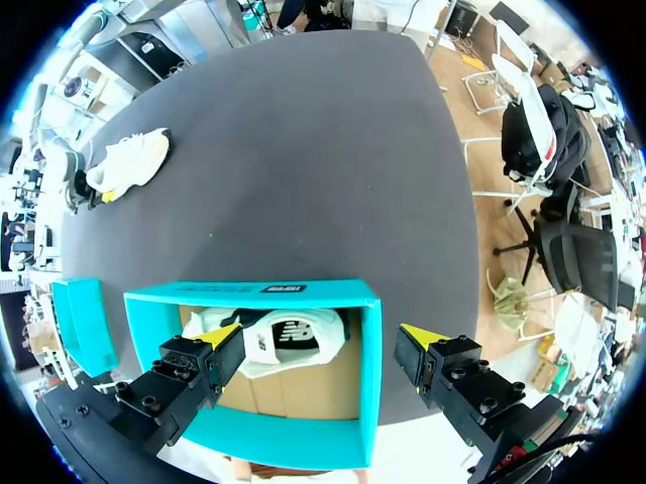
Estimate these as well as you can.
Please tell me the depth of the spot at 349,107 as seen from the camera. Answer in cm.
roughly 34.4 cm
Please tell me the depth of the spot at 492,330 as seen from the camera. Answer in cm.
roughly 101.0 cm
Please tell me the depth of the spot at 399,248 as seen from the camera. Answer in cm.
roughly 33.3 cm
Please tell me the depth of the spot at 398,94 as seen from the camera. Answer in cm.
roughly 33.7 cm
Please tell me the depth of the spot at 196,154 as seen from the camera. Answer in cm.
roughly 36.5 cm
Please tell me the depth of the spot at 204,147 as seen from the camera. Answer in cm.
roughly 36.4 cm
